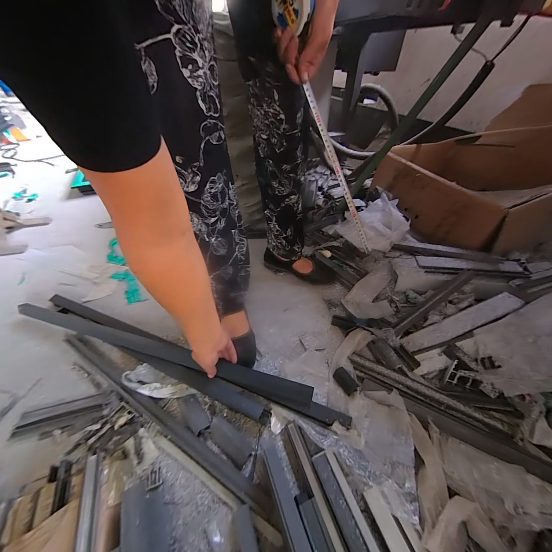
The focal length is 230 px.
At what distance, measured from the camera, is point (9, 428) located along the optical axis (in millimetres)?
479

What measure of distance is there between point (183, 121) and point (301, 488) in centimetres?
60.4

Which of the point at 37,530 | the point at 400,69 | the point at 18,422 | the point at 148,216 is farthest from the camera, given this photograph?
the point at 400,69

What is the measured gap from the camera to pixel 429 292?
2.137ft

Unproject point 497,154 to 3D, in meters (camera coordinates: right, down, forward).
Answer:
(0.923, -0.506, 0.969)

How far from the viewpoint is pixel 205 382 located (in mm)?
537

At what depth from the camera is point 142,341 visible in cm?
62.5

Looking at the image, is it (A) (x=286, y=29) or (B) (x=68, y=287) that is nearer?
(A) (x=286, y=29)

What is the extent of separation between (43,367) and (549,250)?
1.862m

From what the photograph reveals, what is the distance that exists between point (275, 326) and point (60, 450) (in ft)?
1.670

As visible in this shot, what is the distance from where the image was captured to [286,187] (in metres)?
0.595

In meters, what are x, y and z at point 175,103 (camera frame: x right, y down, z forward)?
(-0.128, -0.219, 0.295)

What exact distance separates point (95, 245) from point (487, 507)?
130.4cm

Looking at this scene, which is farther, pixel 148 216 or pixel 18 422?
pixel 18 422

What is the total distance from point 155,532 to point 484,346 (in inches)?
27.55

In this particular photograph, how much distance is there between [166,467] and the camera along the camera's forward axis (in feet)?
1.422

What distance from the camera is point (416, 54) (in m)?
1.267

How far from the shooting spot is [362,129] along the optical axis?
1.702 m

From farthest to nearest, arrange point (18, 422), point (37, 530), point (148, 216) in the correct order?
point (18, 422), point (37, 530), point (148, 216)

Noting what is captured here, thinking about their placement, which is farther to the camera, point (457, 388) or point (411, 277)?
point (411, 277)

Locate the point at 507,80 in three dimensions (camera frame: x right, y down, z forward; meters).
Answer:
(0.974, -0.820, 0.977)

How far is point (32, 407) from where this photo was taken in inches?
20.26

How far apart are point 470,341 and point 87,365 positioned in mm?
915
